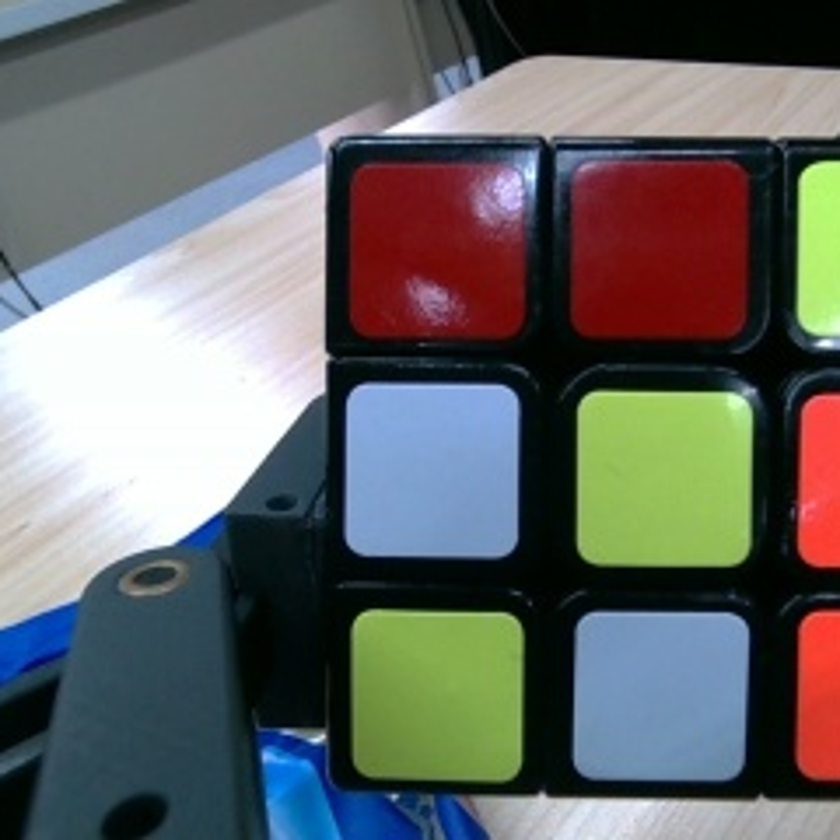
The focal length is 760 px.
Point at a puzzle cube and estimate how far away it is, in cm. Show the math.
Location: (659, 463)
Edges: (658, 138), (658, 792)
Apparent size = 792 − 138 = 654 px
True size ≈ 6.1 cm
Depth = focal length × true size / apparent size = 760 × 6.1 / 654 = 7.1 cm
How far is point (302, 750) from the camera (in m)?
0.17
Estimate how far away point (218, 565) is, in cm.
7.4
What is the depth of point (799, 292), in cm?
6.8
